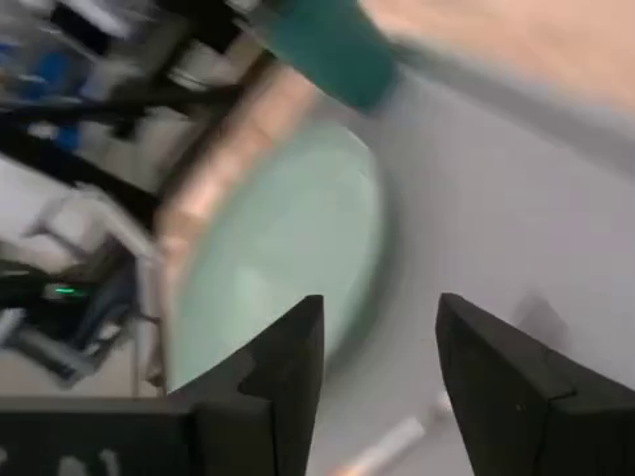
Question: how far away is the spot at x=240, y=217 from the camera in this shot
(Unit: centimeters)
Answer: The spot at x=240, y=217 sits about 46.2 centimeters away.

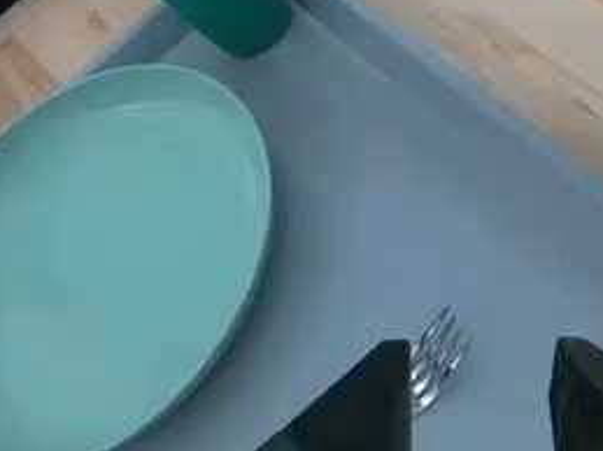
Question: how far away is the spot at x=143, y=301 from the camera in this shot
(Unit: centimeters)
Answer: The spot at x=143, y=301 sits about 44.6 centimeters away.

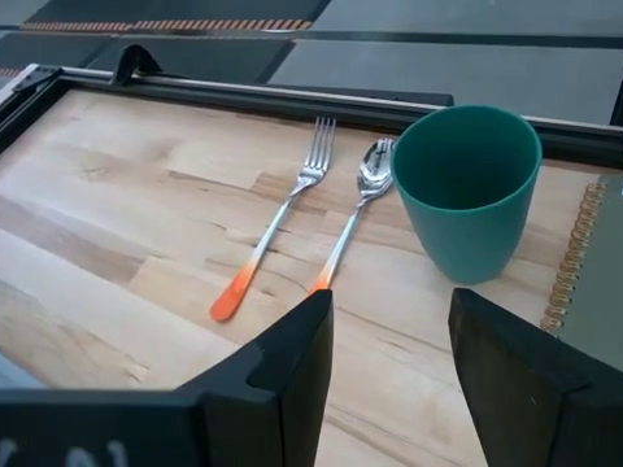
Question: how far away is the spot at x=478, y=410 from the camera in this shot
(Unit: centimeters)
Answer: The spot at x=478, y=410 sits about 8.3 centimeters away.

